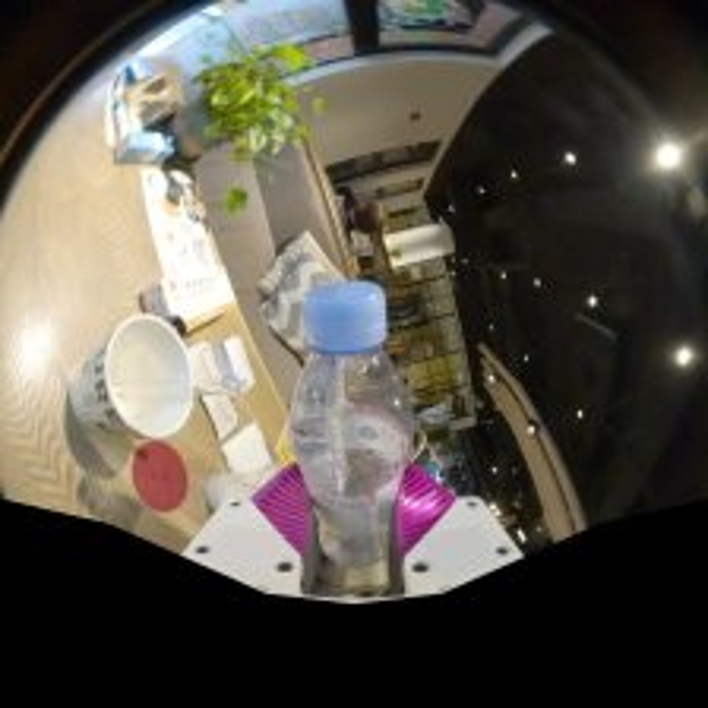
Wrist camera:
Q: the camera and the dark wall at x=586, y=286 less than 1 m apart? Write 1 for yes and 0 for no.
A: 0
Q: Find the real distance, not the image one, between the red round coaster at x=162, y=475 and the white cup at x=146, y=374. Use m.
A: 0.15
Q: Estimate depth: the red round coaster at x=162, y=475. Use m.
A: 0.24
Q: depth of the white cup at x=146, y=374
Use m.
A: 0.18
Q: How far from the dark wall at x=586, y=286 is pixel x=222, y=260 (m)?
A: 3.17
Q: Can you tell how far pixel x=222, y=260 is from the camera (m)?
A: 0.85
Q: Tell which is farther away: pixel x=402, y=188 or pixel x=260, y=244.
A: pixel x=402, y=188
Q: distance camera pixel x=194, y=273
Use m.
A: 0.32
